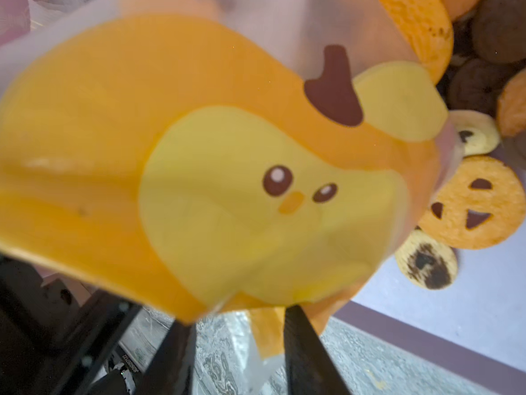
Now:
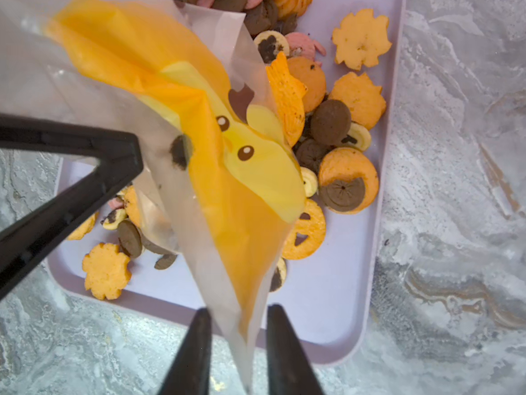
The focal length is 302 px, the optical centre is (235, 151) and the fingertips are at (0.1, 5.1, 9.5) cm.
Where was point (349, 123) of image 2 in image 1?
out of view
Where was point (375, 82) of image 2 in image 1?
out of view
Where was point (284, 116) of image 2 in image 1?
[410, 41]
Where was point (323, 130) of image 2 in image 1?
[498, 37]
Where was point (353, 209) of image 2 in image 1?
out of view
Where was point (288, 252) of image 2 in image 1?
[456, 238]
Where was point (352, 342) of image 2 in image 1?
out of view
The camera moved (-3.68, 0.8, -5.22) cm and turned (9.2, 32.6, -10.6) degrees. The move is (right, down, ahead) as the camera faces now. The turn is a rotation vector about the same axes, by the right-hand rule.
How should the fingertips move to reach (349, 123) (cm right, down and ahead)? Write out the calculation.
In image 1: out of view, so can't triangulate
Depth by eye ≈ 20.6 cm
Right of the camera = (x - centre x) · depth / focal length = (349 - 235) · 20.6 / 302 = 7.8 cm
Down from the camera = (y - centre y) · depth / focal length = (123 - 151) · 20.6 / 302 = -1.9 cm
From the fingertips = (right, down, depth) - fingertips = (7.8, -1.9, 20.6) - (0.1, 5.1, 9.5) = (7.7, -7.0, 11.1) cm
Between the fingers? no
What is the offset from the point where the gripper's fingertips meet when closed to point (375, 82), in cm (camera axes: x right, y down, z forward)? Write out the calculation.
In image 1: out of view, so can't triangulate
Depth by eye ≈ 23.2 cm
Right of the camera ≈ 10.7 cm
Down from the camera ≈ -4.9 cm
From the fingertips = (right, down, depth) - fingertips = (10.7, -4.9, 23.2) - (0.1, 5.1, 9.5) = (10.6, -10.0, 13.7) cm
Between the fingers? no
